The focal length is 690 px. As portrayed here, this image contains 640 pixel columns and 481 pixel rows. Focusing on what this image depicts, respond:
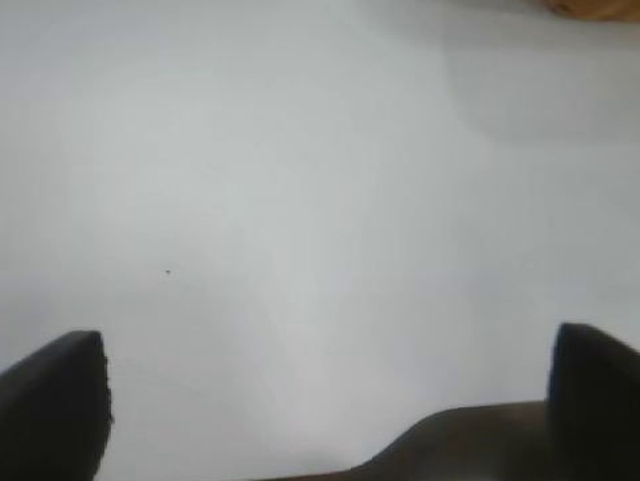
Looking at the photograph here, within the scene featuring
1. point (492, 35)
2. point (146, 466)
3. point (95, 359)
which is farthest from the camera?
point (492, 35)

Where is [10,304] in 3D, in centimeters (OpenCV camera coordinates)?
(-14.3, 3.0, 32.6)

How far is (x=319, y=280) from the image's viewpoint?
0.336 metres

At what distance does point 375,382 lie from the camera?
0.329 m

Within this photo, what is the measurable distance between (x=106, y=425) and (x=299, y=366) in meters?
0.208

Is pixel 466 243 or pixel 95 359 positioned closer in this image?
pixel 95 359

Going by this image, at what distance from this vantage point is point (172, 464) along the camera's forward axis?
31.8cm

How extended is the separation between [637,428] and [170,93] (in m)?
0.297

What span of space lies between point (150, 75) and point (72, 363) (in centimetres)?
26.5

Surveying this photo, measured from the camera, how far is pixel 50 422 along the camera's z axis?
0.333 feet

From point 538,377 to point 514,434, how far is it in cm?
3.0

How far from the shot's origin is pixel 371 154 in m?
0.348

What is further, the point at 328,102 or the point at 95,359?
the point at 328,102

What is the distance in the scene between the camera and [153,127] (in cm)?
34.4

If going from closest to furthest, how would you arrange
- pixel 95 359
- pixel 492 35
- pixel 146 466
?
1. pixel 95 359
2. pixel 146 466
3. pixel 492 35

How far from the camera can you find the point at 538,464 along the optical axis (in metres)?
0.328

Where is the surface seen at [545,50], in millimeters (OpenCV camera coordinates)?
(119, -101, 363)

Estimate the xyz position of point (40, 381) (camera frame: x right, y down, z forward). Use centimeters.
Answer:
(-3.9, 2.0, 9.9)

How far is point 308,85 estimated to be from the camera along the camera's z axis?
353 millimetres

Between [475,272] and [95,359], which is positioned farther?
[475,272]

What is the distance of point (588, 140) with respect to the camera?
1.168ft

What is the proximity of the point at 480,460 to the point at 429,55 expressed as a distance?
20.4 cm

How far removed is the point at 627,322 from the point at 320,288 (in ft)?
0.502
